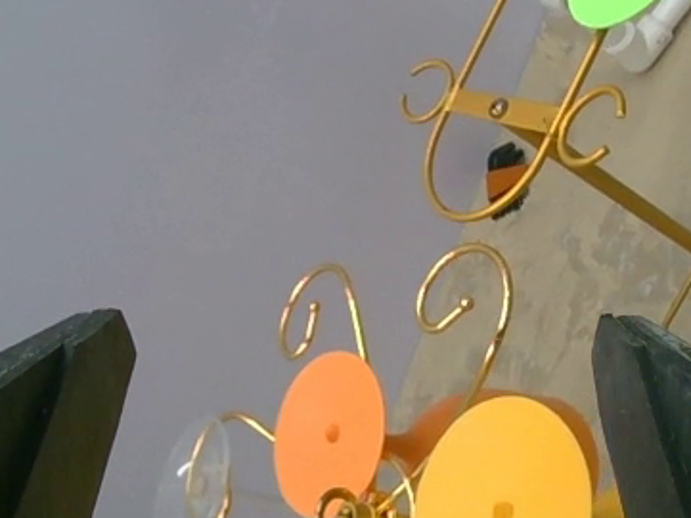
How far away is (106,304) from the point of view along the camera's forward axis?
27.21 inches

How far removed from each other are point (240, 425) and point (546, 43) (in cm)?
49.7

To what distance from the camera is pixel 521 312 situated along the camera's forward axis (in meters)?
0.761

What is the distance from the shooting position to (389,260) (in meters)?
0.826

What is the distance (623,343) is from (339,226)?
664mm

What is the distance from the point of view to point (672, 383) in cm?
10.8

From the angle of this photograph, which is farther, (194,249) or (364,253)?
(364,253)

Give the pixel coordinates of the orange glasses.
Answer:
(502, 517)

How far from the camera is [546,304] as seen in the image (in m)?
0.737

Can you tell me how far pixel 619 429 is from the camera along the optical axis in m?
0.134

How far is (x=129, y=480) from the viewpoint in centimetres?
72.7

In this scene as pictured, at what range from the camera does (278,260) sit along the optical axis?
0.765 metres

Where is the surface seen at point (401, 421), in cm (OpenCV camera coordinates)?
(5.7, 16.1, 83.7)

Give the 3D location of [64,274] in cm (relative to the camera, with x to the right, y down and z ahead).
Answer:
(-22.1, 1.1, 67.1)

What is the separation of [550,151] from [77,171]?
43.0 cm

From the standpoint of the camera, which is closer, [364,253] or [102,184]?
[102,184]

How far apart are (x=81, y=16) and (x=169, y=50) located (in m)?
0.074

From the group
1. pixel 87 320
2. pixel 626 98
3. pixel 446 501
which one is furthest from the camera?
pixel 626 98
